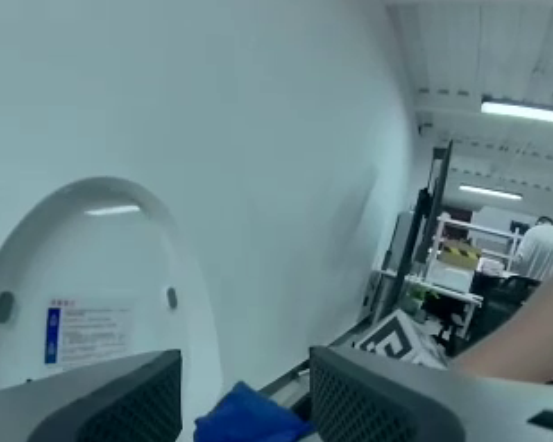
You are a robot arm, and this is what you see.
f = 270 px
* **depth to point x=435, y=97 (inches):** 98.4
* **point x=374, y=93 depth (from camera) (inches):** 59.7
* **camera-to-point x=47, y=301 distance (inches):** 10.9
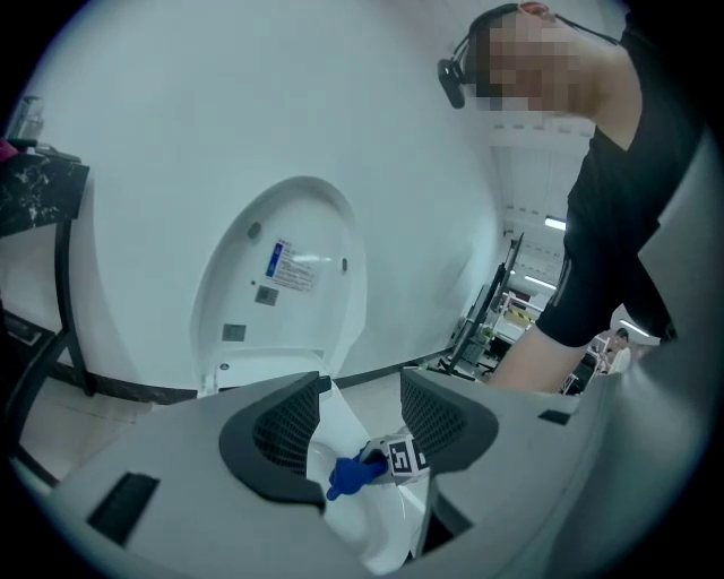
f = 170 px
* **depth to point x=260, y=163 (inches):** 12.9
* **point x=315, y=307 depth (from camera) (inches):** 18.9
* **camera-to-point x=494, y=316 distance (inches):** 81.1
